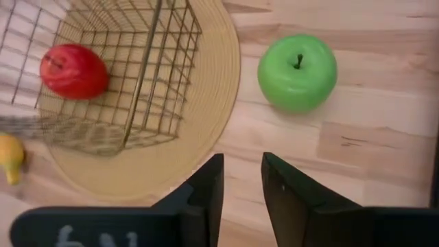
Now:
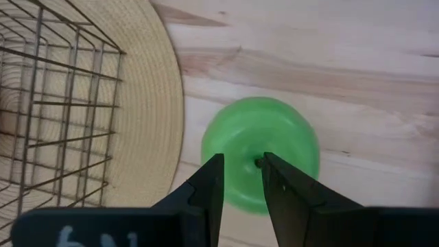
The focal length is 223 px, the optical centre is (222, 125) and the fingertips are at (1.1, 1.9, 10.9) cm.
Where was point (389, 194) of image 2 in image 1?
[394, 113]
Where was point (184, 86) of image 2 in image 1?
[240, 49]
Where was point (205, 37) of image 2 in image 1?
[256, 19]
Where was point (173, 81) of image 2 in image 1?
[233, 46]
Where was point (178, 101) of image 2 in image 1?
[237, 58]
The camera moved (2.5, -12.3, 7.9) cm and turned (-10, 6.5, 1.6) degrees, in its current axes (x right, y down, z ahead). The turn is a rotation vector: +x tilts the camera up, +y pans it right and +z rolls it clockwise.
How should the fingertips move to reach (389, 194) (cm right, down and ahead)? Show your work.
Same point in image 1: (394, 113)
Lens distortion: small
With the camera's turn undone = (394, 113) rotated by (10, -6.5, -1.6) degrees = (360, 71)
Disparity in y = 71 - 194 = -123 px
Pixels from centre = 71 - 125 = -54 px
Depth = (focal length · move down - pixels from centre · move ahead) / disparity = (223 · (-12.3) - (-54) · 7.9) / (-123) = (-2742.9 - (-426.6)) / (-123) = -2316.3 / (-123) = 18.8 cm
Right of the camera = (x - centre x) · depth / focal length = (389 - 222) · 18.8 / 223 = 14.1 cm
Down from the camera = (y - centre y) · depth / focal length = (194 - 125) · 18.8 / 223 = 5.8 cm
From the fingertips = (right, down, depth) - fingertips = (14.1, 5.8, 18.8) - (1.1, 1.9, 10.9) = (13.0, 3.9, 7.9) cm
Between the fingers? no
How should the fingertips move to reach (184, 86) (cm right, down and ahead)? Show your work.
Same point in image 1: (240, 49)
Lens distortion: small
With the camera's turn undone = (240, 49) rotated by (10, -6.5, -1.6) degrees = (212, 2)
Disparity in y = 2 - 86 = -84 px
Pixels from centre = 2 - 125 = -123 px
Depth = (focal length · move down - pixels from centre · move ahead) / disparity = (223 · (-12.3) - (-123) · 7.9) / (-84) = (-2742.9 - (-971.7)) / (-84) = -1771.2 / (-84) = 21.1 cm
Right of the camera = (x - centre x) · depth / focal length = (184 - 222) · 21.1 / 223 = -3.6 cm
Down from the camera = (y - centre y) · depth / focal length = (86 - 125) · 21.1 / 223 = -3.7 cm
From the fingertips = (right, down, depth) - fingertips = (-3.6, -3.7, 21.1) - (1.1, 1.9, 10.9) = (-4.7, -5.6, 10.2) cm
Between the fingers? no
